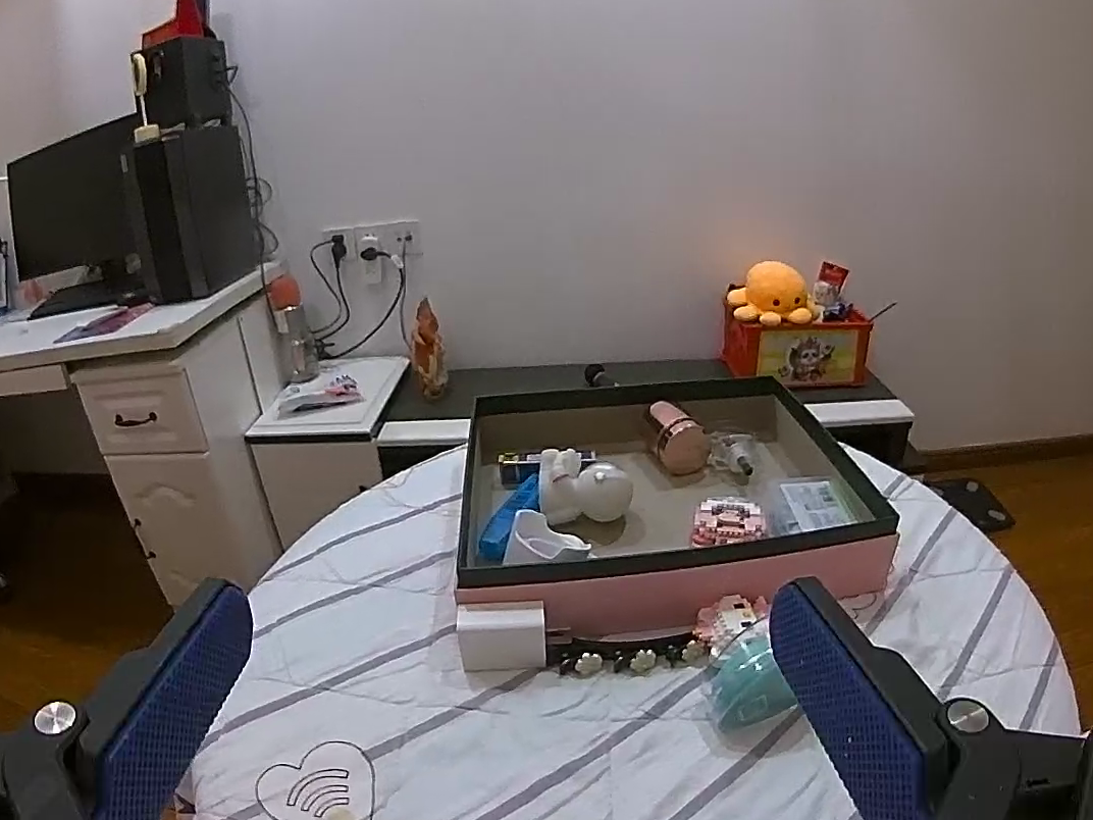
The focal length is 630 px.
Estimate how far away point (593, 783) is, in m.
0.26
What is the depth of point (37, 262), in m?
1.36
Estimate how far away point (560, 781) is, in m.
0.26
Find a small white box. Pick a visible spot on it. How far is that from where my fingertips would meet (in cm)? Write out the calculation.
Where the fingertips would meet: pixel (503, 565), depth ≈ 13.1 cm
Small white box: pixel (495, 633), depth ≈ 32.8 cm
Ahead = object depth − fingertip depth = 32.8 − 13.1 = 19.7 cm
Right of the fingertips ≈ -0.5 cm
Down from the fingertips ≈ 9.2 cm
Total distance = √(ahead² + right² + down²) = √(19.7² + (-0.5)² + 9.2²) = 21.7 cm
